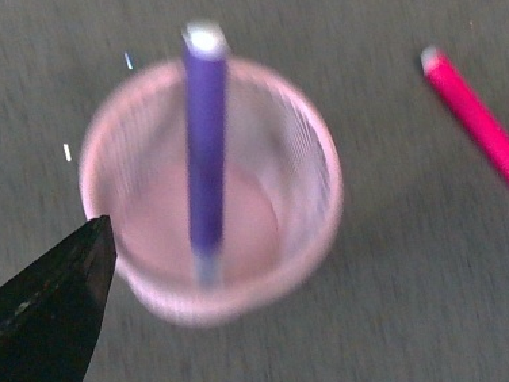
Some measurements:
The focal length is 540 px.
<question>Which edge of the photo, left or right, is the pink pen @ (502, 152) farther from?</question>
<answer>Left</answer>
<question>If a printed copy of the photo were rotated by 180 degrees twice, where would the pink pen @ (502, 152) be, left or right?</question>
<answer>Right</answer>
